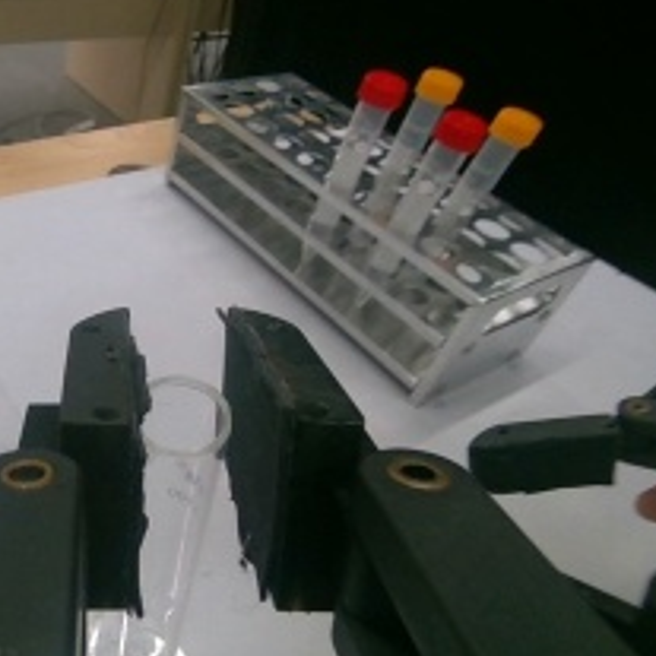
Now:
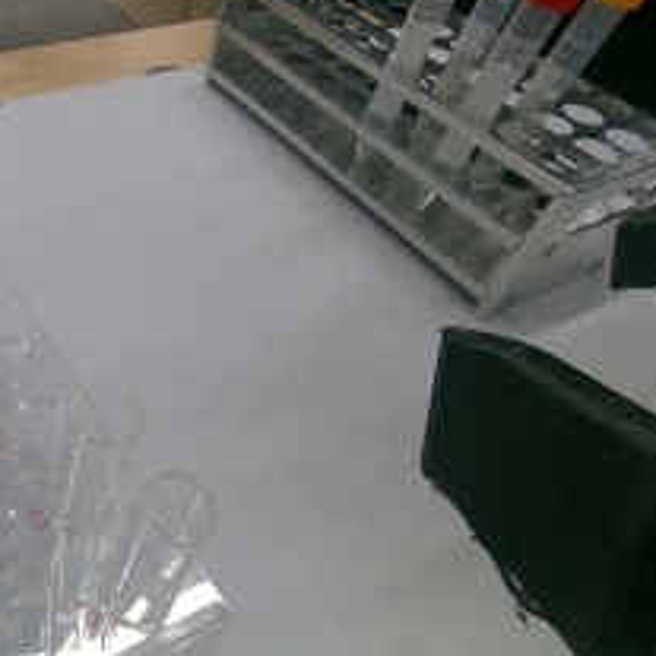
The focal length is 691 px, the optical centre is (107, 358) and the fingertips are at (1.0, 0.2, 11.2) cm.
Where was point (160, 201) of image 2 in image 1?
[127, 298]
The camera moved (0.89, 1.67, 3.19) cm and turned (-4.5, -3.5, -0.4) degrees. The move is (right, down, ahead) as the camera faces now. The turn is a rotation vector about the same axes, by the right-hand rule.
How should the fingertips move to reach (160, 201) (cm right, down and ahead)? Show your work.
Match in image 1: (127, 298)
Lens distortion: small
With the camera's turn undone = (127, 298) rotated by (4.5, 3.5, 0.4) degrees = (170, 243)
Parallax in y = 243 - 201 = 42 px
Pixels from centre = 243 - 358 = -115 px
Depth = (focal length * move down - pixels from centre * move ahead) / parallax = (691 * 1.67 - (-115) * 3.19) / 42 = (1153.97 - (-366.85)) / 42 = 1520.82 / 42 = 36.2 cm
Right of the camera = (x - centre x) * depth / focal length = (160 - 107) * 36.2 / 691 = 2.8 cm
Down from the camera = (y - centre y) * depth / focal length = (201 - 358) * 36.2 / 691 = -8.2 cm
Offset = (right, down, depth) - fingertips = (2.8, -8.2, 36.2) - (1.0, 0.2, 11.2) = (1.8, -8.4, 25.0) cm
Between the fingers? no
